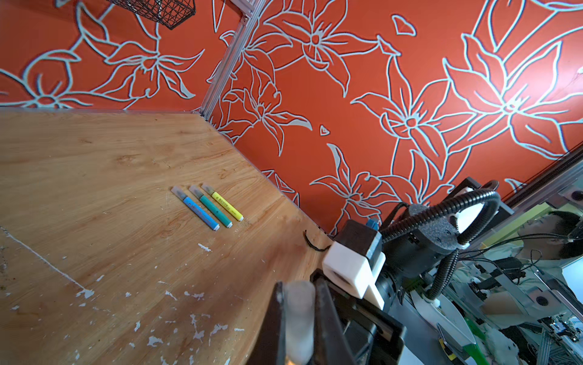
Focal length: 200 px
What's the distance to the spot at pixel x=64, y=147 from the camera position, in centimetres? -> It's about 39.1 centimetres away.
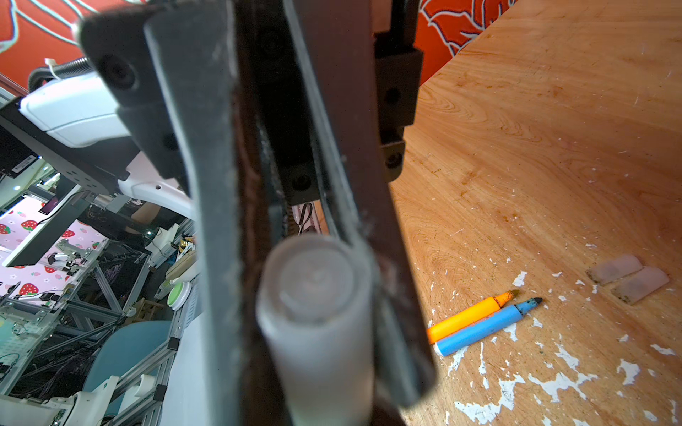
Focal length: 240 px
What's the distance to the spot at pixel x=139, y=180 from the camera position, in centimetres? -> It's about 32.3 centimetres away.
